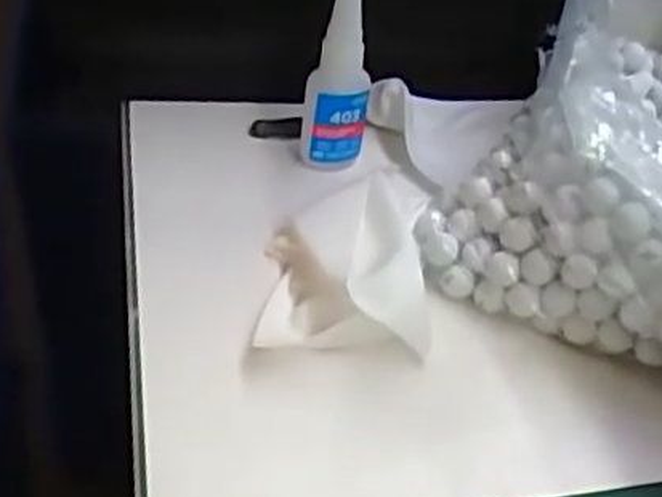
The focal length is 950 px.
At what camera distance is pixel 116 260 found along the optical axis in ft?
3.536

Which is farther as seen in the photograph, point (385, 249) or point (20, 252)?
point (20, 252)

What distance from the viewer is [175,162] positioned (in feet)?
1.841

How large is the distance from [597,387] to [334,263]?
0.137 meters

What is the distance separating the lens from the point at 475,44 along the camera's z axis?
58.6 cm

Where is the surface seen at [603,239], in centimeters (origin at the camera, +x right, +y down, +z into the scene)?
(12.0, -0.4, 41.1)

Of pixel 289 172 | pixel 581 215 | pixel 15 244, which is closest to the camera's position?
pixel 581 215

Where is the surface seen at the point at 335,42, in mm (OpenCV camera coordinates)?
(3, -109, 503)

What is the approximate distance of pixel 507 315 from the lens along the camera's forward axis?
0.452 metres

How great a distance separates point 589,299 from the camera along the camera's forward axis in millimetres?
422

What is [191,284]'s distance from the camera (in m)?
0.571

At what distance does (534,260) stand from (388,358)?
0.081 meters

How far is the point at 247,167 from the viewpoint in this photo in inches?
21.61

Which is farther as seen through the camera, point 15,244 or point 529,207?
point 15,244

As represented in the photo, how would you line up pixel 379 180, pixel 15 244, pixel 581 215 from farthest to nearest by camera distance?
pixel 15 244 > pixel 379 180 > pixel 581 215

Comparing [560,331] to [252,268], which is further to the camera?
[252,268]

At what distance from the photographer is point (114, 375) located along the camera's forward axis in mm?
1122

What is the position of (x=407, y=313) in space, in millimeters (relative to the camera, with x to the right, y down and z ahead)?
(35, 29, 427)

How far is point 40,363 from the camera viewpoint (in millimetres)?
1110

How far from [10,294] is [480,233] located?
73.4 centimetres

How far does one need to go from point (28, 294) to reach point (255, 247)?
1.972ft

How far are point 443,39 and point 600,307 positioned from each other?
23.2 centimetres

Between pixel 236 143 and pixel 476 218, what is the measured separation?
162 millimetres
